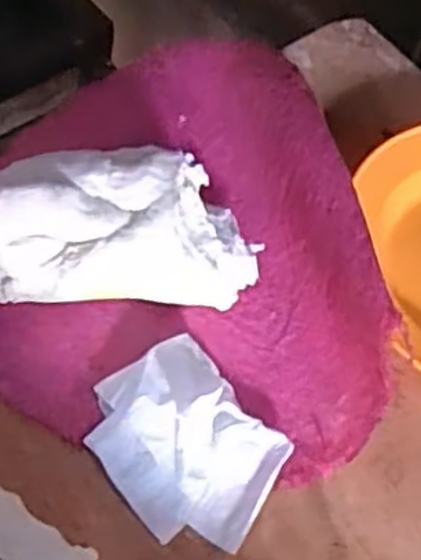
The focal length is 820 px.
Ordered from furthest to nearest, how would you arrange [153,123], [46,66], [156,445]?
1. [46,66]
2. [153,123]
3. [156,445]

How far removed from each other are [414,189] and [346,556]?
268 mm

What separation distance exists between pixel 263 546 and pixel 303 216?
21.3cm

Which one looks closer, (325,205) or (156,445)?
(156,445)

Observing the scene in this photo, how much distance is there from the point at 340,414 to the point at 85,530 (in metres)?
0.171

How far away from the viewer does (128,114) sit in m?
0.637

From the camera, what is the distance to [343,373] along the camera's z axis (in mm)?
525

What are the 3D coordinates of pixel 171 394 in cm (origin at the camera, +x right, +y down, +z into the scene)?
(-2.4, 6.8, 49.5)

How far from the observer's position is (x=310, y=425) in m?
0.529

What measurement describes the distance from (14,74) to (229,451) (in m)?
0.407

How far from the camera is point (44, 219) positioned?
18.93 inches

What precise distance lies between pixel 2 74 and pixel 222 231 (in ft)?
0.993

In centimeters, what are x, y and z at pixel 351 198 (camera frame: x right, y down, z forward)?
(8.9, -5.2, 53.5)

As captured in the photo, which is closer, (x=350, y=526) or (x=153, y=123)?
(x=350, y=526)

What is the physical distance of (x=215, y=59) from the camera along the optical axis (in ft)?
2.041

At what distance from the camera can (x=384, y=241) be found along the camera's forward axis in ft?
2.019

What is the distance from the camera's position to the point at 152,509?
48.2 centimetres

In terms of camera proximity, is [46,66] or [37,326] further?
[46,66]

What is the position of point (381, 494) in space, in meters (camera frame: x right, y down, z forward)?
(0.103, 0.130, 0.524)

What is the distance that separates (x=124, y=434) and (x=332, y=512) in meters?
0.134

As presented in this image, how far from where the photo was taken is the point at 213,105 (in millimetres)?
619

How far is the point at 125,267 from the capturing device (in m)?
0.498

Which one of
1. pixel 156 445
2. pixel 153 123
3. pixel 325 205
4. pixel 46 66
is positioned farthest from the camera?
pixel 46 66
